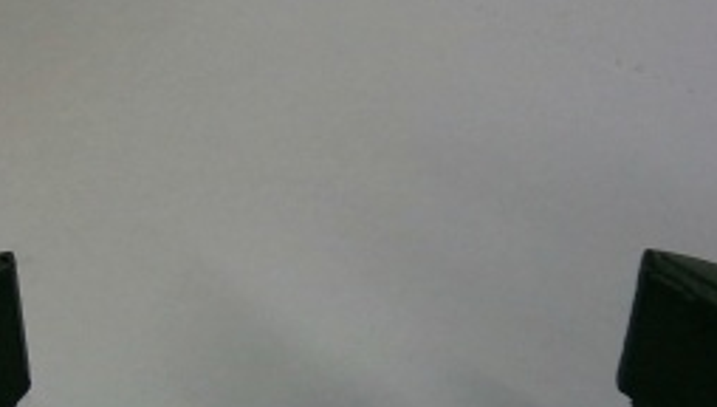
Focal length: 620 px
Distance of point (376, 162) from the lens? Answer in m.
roughly 0.17 m
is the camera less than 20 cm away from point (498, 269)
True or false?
true
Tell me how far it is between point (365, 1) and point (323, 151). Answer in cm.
roughly 7 cm
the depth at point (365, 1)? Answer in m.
roughly 0.22 m
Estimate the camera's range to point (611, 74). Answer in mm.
roughly 189 mm
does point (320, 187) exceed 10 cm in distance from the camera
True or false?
true
